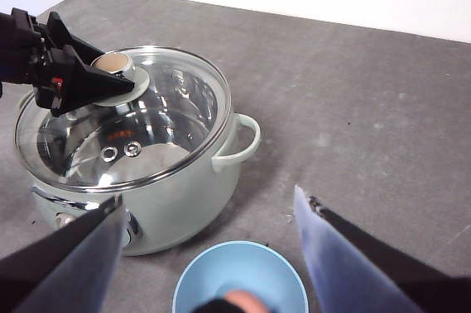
the lid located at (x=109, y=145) lateral offset from jaws	left 14.1 centimetres
the brown egg located at (x=242, y=301) height off gripper centerline, wrist view	down 20.2 centimetres
the brown egg located at (x=242, y=301) offset left or right of the fingertips	right 2.8 centimetres
